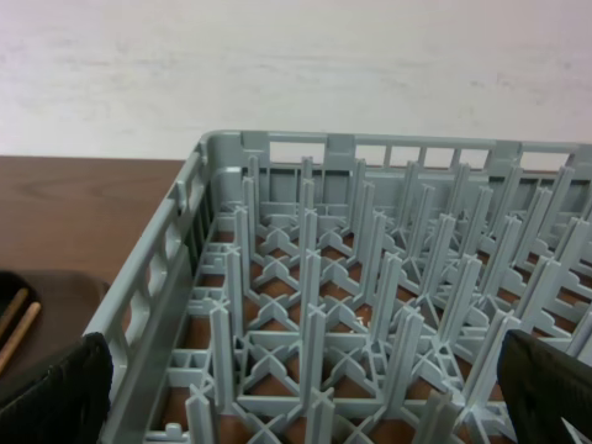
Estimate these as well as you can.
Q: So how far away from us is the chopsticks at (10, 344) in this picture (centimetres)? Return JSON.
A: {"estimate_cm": 29.3}
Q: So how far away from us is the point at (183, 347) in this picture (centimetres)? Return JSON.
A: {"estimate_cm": 30.6}
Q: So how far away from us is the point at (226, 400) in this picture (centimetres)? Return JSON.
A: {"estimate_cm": 25.1}
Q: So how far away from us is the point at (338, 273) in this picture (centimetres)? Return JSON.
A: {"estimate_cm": 36.3}
